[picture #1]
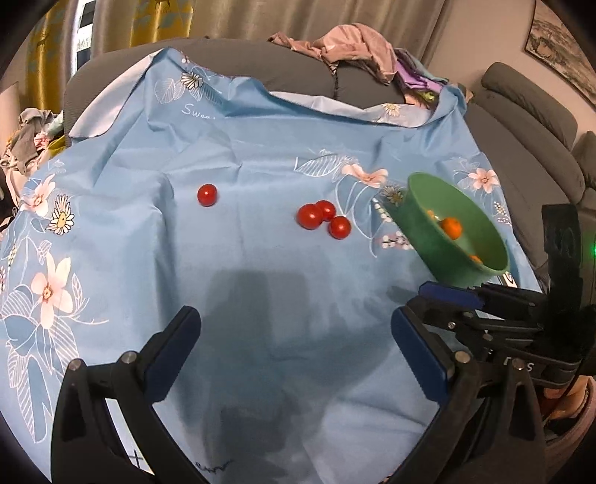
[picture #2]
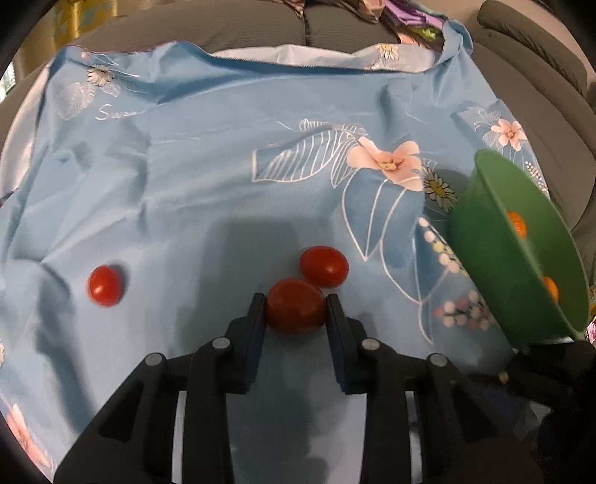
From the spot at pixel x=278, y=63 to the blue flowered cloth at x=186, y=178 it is 338 mm.
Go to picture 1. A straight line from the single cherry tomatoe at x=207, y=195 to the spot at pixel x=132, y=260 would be 120 mm long.
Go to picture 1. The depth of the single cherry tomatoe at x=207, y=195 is 259 mm.
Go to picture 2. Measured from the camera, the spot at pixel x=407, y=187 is 155 mm away.
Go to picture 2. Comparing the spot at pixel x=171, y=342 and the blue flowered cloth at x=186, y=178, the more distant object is the blue flowered cloth at x=186, y=178.
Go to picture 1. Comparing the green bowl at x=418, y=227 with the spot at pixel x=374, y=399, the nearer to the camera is the spot at pixel x=374, y=399.
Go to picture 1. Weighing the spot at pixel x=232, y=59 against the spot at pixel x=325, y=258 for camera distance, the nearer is the spot at pixel x=325, y=258.
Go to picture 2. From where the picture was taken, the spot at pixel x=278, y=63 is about 321 mm away.
